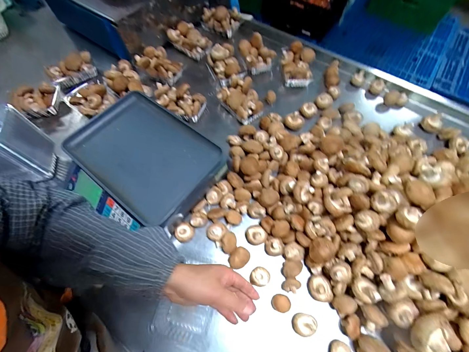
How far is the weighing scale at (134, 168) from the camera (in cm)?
57.1
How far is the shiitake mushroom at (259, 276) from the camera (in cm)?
50.9
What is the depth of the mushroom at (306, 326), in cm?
46.5
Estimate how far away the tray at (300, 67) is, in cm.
79.0
